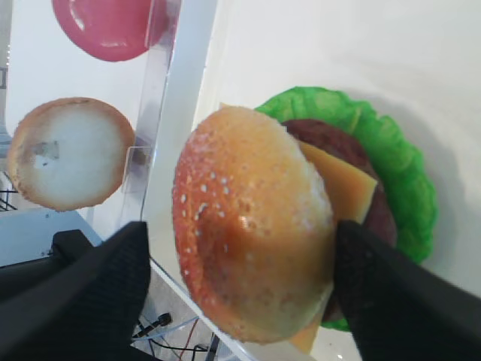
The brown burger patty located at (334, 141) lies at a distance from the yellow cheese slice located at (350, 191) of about 2.3 cm.
